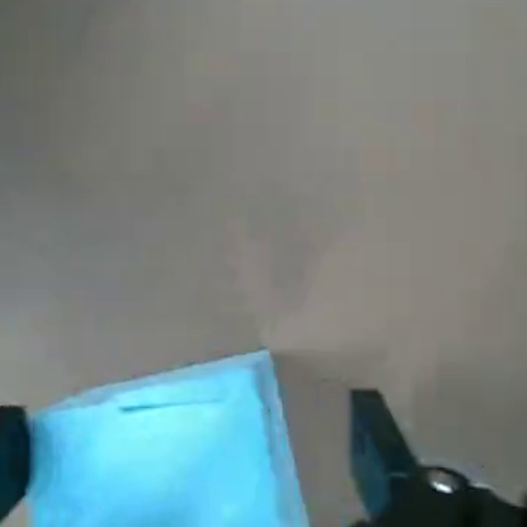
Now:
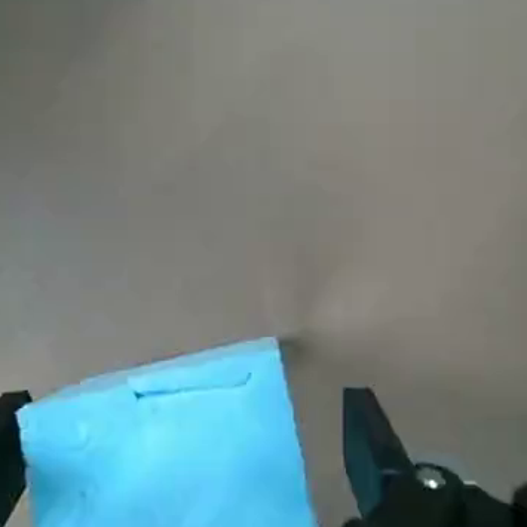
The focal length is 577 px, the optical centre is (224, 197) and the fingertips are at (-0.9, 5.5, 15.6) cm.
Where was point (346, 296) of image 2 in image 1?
[333, 306]
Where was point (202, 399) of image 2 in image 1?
[185, 413]
